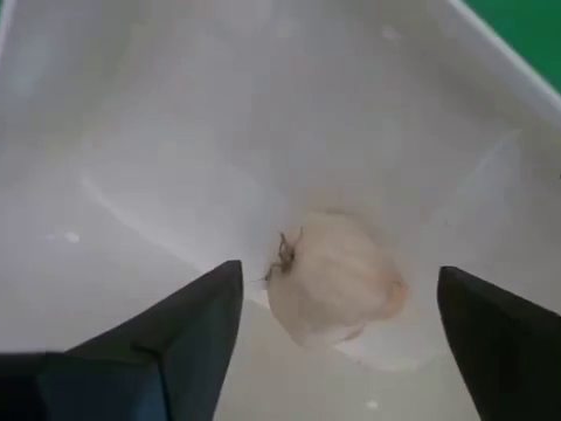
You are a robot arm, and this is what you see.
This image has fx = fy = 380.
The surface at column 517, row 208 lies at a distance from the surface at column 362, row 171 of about 6.1 cm.
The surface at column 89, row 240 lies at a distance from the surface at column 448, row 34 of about 14.9 cm.
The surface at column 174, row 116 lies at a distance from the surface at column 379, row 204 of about 8.2 cm.
